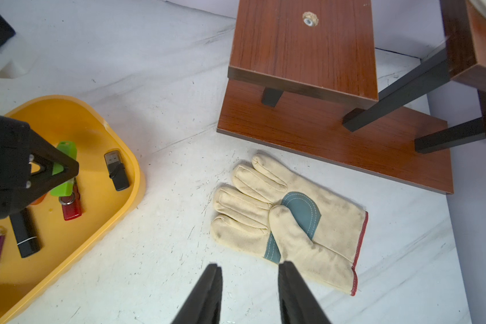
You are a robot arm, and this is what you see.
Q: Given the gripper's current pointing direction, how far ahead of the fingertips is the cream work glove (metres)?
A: 0.16
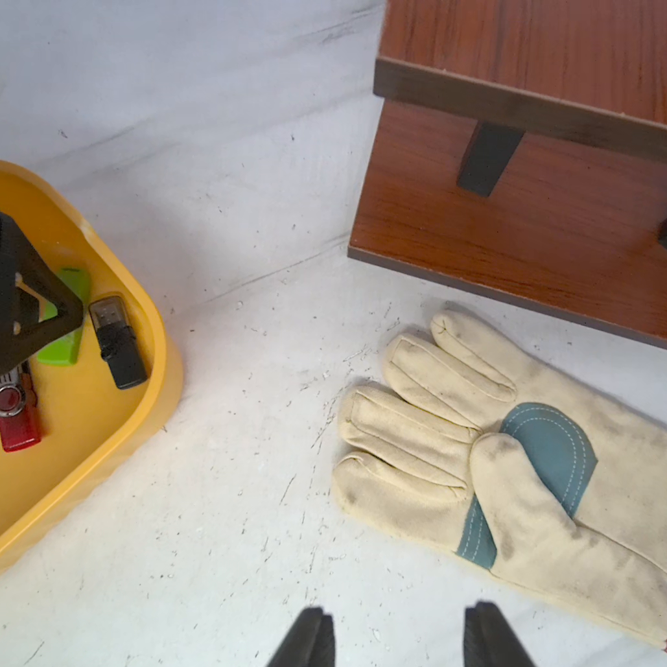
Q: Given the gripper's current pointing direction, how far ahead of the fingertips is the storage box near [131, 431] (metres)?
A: 0.11
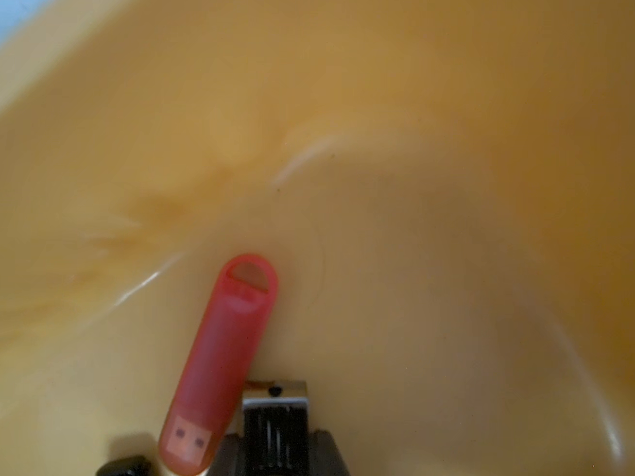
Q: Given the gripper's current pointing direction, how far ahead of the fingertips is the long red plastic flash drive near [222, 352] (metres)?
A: 0.01
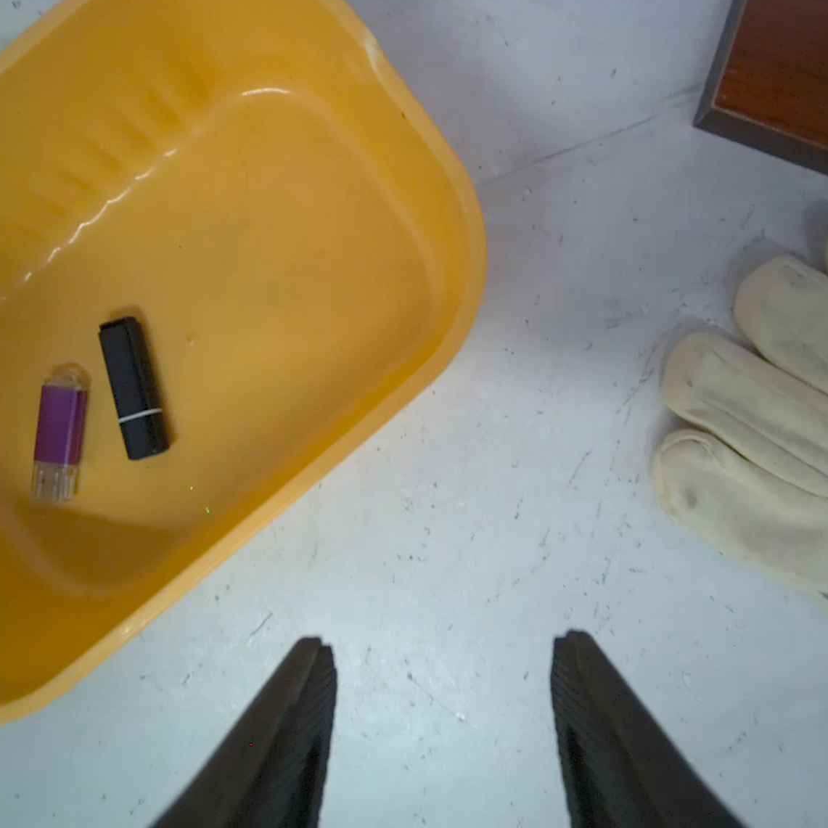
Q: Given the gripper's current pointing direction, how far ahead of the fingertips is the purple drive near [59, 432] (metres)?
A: 0.12
